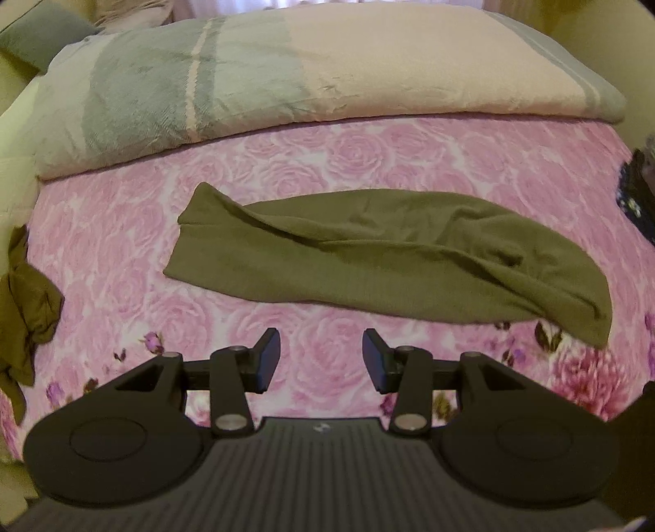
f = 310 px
Input: What's the camera's distance to the pink floral bedsheet at (x=286, y=172)? Report lengths in m.
Output: Roughly 0.583 meters.
Input: Determine whether the olive green garment at (x=368, y=254) or point (x=446, y=144) is closer to the camera.
Output: the olive green garment at (x=368, y=254)
Input: In this image, is point (x=260, y=158) over 0.4 meters away from the camera? (yes/no)
Output: Yes.
Input: Can you tell how far point (x=486, y=312) is from the camera? Report lengths in m.
Output: The depth is 0.420 meters.
Input: how far away is point (x=295, y=88) from the camera in this shot
Report lengths in m.
Output: Its depth is about 0.589 meters.
Input: What's the length of the vector from the pink floral bedsheet at (x=286, y=172) to point (x=136, y=82)? Report lengths in m.
Output: Estimated: 0.486 meters.
Input: I want to know how far point (x=399, y=27) is from the camera. Report lengths in m.
Output: Around 0.703 meters.
